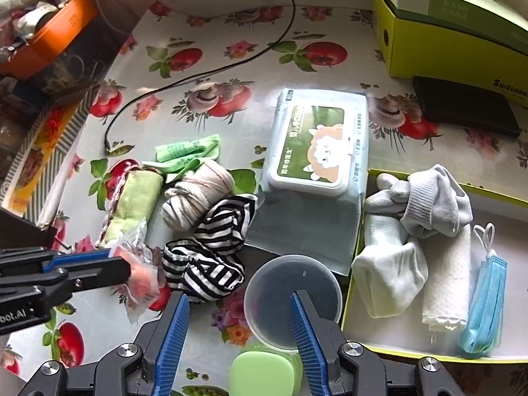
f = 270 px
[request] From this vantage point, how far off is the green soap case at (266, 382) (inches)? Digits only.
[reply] 6.6
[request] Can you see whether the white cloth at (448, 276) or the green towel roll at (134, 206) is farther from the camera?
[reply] green towel roll
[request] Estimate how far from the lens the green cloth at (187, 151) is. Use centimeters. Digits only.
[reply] 31.2
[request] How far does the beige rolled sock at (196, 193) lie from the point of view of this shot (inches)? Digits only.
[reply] 10.3
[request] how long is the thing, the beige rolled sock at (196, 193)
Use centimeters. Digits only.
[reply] 8.1
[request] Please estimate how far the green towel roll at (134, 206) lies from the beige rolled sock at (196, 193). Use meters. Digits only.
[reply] 0.087
